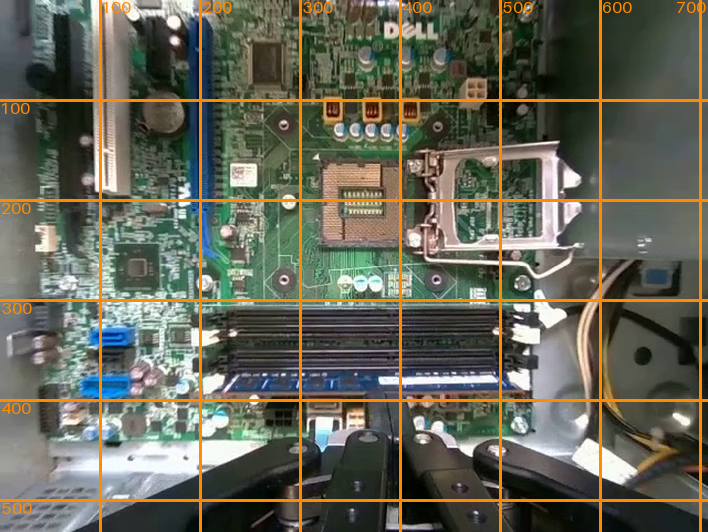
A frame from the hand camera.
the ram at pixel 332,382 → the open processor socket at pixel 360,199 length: 9 centimeters.
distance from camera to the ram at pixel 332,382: 20 centimeters.
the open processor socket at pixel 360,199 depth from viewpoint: 21 centimeters.
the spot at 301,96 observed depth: 21 centimeters.
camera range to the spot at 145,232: 21 centimeters.
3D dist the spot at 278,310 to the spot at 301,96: 10 centimeters.
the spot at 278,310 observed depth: 21 centimeters.
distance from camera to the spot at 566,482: 9 centimeters.
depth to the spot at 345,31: 21 centimeters.
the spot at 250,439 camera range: 22 centimeters.
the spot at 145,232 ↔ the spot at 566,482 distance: 20 centimeters.
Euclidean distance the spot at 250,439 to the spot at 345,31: 21 centimeters.
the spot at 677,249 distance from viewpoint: 14 centimeters.
